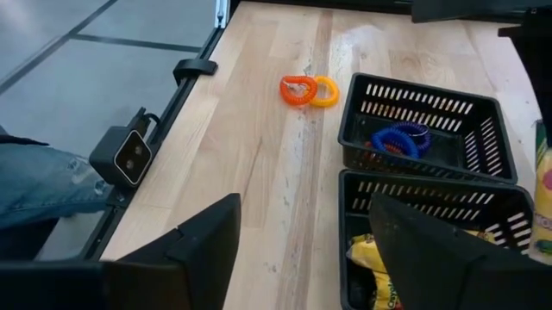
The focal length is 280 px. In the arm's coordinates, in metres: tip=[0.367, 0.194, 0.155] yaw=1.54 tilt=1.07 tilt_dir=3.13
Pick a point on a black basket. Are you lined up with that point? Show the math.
Black basket: pixel (468, 155)
Where the gripper would land if lowered straight down: (296, 302)
Error right in the image: about 0.195 m
Error up in the image: about 0.145 m
Image right, in the arm's axes = (cos(yaw), sin(yaw)) = (cos(1.54), sin(1.54)) = (0.031, 1.000)
Image up, in the arm's axes = (-sin(yaw), cos(yaw)) = (-1.000, 0.031)
Move = error right * image right + error up * image up = 0.195 * (0.031, 1.000) + 0.145 * (-1.000, 0.031) = (-0.139, 0.199) m
Target = tip + move = (0.367, 0.194) + (-0.139, 0.199) = (0.228, 0.393) m
Length of the move = sqrt((-0.139)^2 + 0.199^2) = 0.243 m
Lined up (within 0.02 m)? 0.243 >= 0.02, so no
